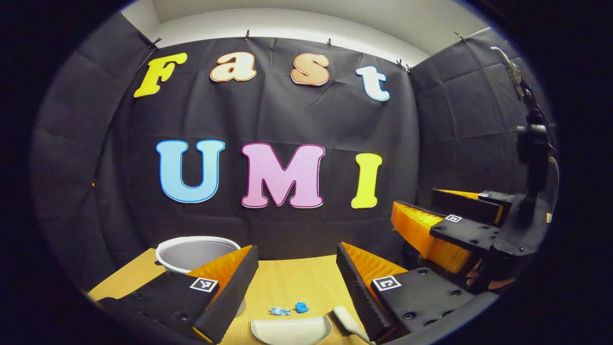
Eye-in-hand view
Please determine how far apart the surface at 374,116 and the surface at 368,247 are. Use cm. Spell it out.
Seventy-two centimetres.

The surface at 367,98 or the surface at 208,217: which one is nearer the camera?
The surface at 208,217.

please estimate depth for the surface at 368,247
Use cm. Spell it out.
Seventy-eight centimetres.

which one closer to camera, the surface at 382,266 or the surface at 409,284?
The surface at 409,284.

